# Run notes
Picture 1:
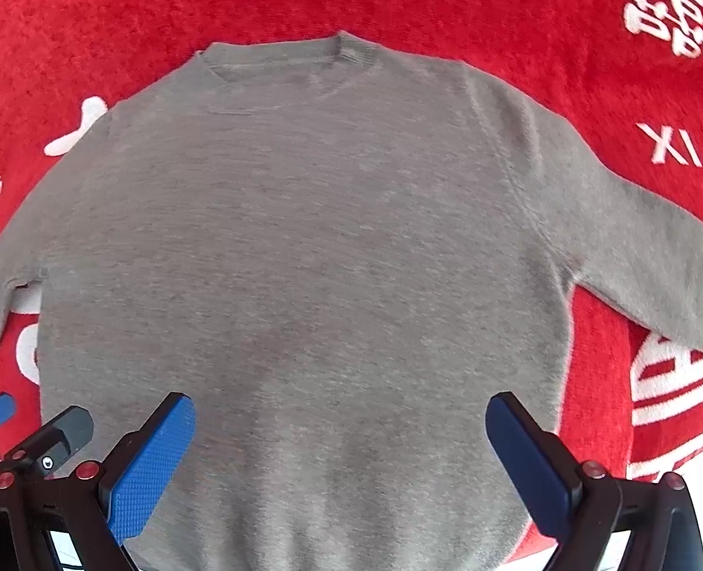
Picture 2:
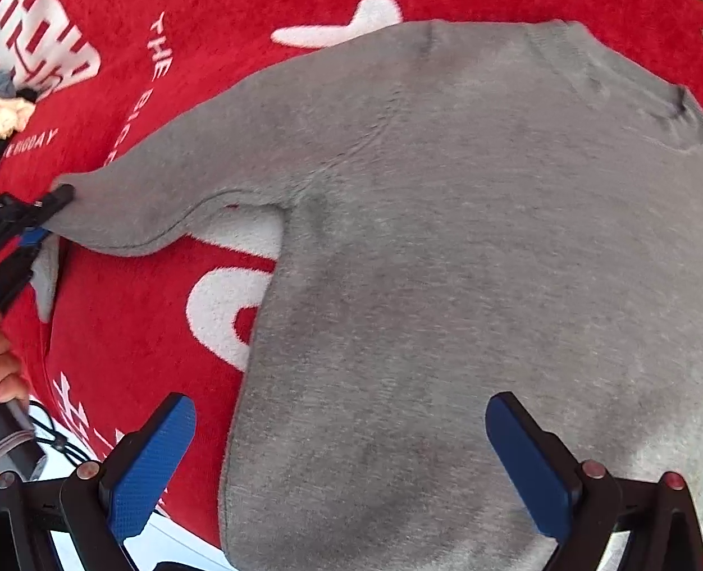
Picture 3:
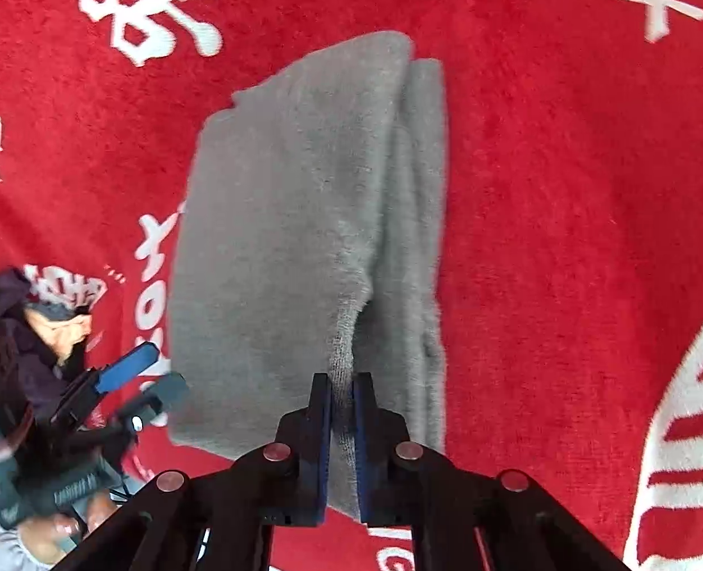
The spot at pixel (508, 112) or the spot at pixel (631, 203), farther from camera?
The spot at pixel (508, 112).
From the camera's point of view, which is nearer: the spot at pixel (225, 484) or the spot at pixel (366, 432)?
The spot at pixel (225, 484).
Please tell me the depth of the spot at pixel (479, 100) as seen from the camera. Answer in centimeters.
~17.2 cm.
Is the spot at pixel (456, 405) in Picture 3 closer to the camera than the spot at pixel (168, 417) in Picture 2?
No.
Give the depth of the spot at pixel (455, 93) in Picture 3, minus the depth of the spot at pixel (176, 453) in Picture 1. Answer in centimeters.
9.0 cm.
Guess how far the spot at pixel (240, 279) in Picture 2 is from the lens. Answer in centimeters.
~21.7 cm.
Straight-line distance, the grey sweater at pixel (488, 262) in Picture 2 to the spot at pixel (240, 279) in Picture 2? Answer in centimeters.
~15.1 cm.
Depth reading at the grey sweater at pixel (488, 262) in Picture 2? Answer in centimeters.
~17.5 cm.
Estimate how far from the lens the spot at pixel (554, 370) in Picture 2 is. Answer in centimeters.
~15.9 cm.
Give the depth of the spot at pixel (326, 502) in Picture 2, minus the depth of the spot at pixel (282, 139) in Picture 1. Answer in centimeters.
-6.8 cm.
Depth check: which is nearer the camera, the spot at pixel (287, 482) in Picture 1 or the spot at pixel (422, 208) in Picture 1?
The spot at pixel (287, 482) in Picture 1.
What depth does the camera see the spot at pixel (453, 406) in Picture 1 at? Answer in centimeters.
~19.7 cm.
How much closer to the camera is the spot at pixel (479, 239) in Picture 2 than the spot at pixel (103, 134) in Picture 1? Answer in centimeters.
8.1 cm.
